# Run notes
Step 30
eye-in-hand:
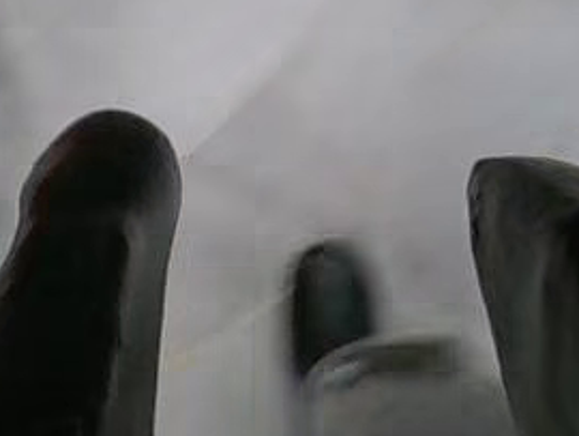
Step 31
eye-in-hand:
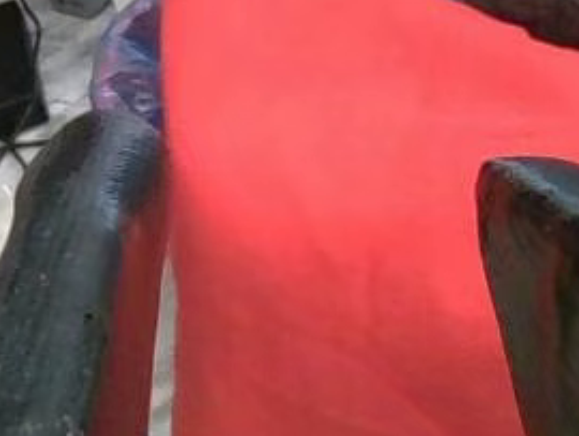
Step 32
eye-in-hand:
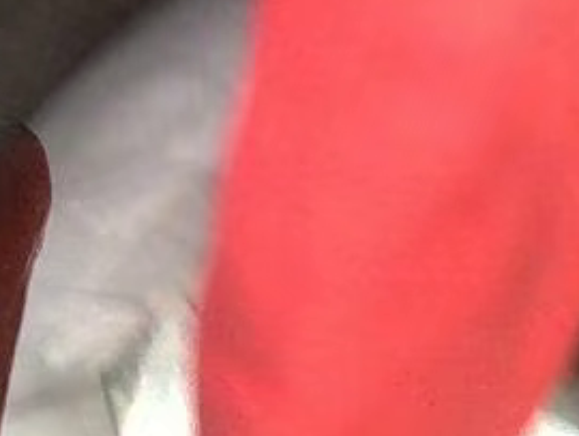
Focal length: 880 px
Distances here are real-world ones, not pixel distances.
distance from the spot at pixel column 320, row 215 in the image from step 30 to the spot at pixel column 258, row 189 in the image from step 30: 5.0 cm
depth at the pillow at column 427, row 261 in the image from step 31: 20.2 cm
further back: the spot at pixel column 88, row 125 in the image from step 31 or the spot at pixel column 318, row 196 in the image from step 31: The spot at pixel column 318, row 196 in the image from step 31
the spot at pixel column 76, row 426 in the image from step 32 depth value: 71.9 cm
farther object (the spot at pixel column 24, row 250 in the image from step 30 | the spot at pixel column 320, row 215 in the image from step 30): The spot at pixel column 320, row 215 in the image from step 30
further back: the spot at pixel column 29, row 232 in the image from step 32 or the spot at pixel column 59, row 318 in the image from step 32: The spot at pixel column 59, row 318 in the image from step 32
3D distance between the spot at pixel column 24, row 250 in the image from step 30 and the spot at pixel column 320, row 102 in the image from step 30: 57.7 cm
